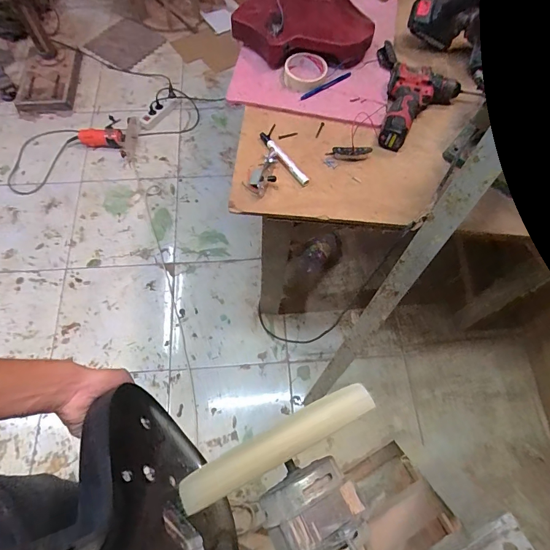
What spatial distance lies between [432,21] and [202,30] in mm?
1494

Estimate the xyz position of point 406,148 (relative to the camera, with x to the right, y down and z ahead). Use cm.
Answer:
(26.0, -24.9, 73.0)

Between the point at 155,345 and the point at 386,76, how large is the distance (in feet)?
3.450

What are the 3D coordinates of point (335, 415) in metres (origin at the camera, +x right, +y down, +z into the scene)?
(0.065, 0.151, 0.399)

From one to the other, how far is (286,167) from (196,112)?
3.861ft

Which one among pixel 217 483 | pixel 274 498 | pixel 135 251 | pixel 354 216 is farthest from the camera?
pixel 135 251

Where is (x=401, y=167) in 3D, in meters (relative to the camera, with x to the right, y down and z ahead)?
(0.243, -0.205, 0.709)

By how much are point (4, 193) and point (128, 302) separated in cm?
71.1

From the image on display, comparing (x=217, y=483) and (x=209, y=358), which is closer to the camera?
(x=217, y=483)

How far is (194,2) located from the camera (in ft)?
6.293

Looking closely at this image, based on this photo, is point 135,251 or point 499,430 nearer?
point 499,430

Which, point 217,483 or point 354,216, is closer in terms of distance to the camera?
point 217,483

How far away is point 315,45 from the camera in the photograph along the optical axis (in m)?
0.764

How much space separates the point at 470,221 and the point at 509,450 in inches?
35.05

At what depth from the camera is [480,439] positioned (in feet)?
3.813

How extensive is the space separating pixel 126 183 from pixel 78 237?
29.2 cm

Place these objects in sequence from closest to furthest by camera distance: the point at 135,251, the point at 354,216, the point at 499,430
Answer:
the point at 354,216
the point at 499,430
the point at 135,251

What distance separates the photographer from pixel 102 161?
154.7 centimetres

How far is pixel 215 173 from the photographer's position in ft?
5.135

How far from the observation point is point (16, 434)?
44.79 inches

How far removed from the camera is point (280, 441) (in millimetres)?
374

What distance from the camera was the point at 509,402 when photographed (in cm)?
120.7

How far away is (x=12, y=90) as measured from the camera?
1629 millimetres
